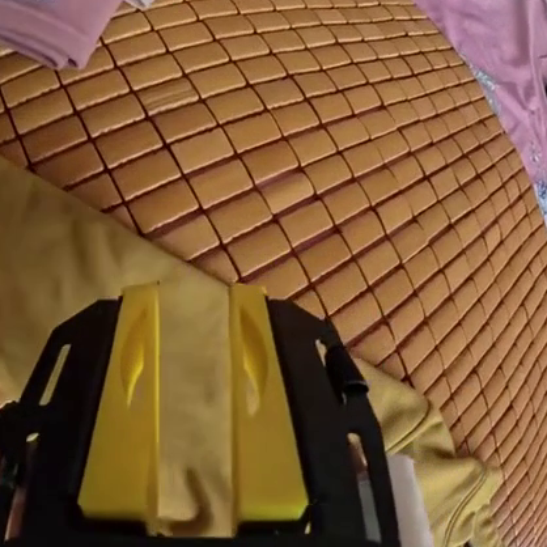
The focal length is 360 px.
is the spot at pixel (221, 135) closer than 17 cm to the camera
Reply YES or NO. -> NO
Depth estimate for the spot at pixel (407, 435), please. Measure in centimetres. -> 26.7
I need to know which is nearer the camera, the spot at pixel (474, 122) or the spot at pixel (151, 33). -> spot at pixel (151, 33)
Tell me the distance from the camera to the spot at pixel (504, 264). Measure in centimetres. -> 36.8
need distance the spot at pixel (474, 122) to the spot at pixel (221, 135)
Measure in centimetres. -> 32.9
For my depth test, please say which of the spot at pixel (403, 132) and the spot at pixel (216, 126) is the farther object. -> spot at pixel (403, 132)
